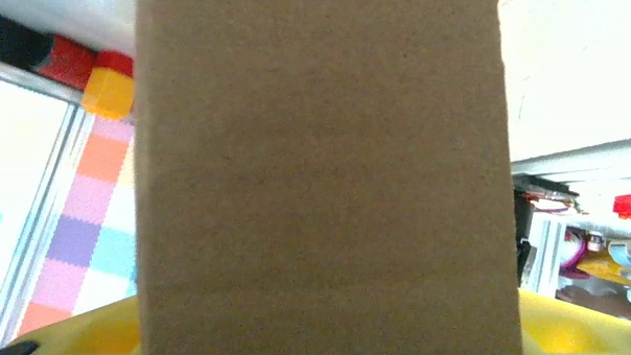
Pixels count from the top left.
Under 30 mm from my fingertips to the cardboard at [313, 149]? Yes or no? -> No.
